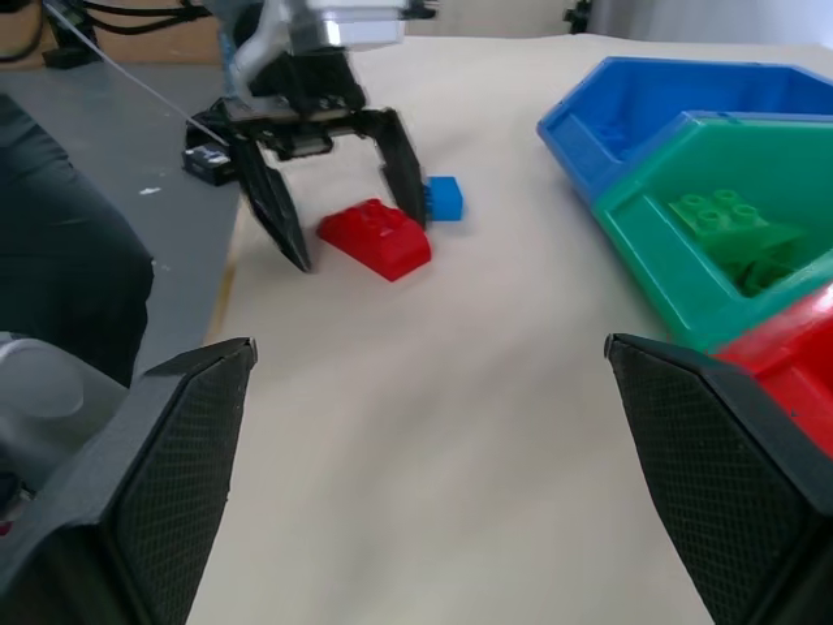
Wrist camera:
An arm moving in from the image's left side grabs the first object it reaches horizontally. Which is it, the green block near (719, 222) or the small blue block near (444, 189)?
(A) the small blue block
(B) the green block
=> A
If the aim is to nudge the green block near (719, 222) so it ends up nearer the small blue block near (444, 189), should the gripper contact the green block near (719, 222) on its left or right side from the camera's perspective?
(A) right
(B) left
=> A
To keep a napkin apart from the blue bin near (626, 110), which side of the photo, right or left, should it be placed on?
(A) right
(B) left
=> B
